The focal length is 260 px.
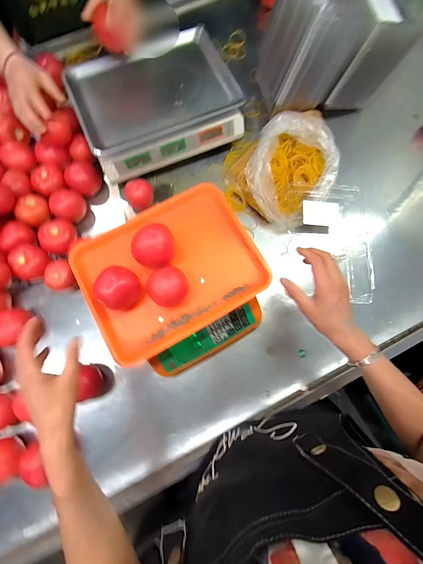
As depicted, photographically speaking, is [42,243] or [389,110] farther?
[389,110]

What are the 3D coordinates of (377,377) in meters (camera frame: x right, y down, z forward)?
(0.232, 0.133, 0.365)

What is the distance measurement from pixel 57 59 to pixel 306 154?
681 millimetres

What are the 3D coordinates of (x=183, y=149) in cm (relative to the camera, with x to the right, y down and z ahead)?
(-6.3, -30.0, 59.0)

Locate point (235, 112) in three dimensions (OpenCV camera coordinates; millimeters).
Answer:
(54, -379, 583)

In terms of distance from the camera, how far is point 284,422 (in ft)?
1.161

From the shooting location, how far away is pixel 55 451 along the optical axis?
0.310 metres

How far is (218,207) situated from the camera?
0.481 meters

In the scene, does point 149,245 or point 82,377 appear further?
point 82,377

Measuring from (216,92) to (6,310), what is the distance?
640mm

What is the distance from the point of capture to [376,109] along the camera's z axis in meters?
0.735

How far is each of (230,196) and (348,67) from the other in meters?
0.363

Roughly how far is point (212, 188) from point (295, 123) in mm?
289

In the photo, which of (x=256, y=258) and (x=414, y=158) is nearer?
(x=256, y=258)

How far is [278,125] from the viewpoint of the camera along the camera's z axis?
606 millimetres

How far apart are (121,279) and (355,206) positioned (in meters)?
0.536

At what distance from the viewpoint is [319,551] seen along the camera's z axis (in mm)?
187

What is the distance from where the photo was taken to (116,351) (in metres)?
0.417

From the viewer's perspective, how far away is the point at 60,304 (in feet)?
1.885

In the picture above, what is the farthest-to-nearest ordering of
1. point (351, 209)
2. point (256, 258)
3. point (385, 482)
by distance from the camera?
point (351, 209) → point (256, 258) → point (385, 482)

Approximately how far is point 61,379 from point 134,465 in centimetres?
28.2

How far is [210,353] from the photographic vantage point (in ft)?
1.674

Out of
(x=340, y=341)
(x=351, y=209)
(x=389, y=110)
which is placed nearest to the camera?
(x=340, y=341)
